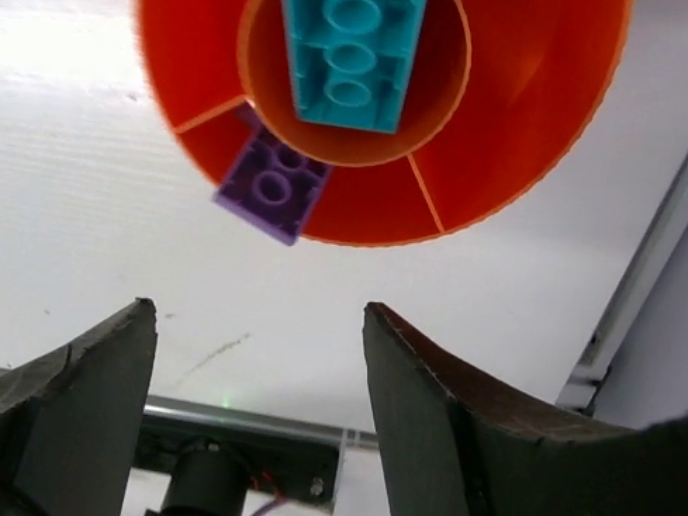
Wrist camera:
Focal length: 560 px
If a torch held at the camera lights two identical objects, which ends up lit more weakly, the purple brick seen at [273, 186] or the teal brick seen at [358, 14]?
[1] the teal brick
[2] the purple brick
[2]
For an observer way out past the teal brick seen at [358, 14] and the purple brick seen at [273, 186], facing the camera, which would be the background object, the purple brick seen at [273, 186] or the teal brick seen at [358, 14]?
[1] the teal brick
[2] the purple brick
[1]
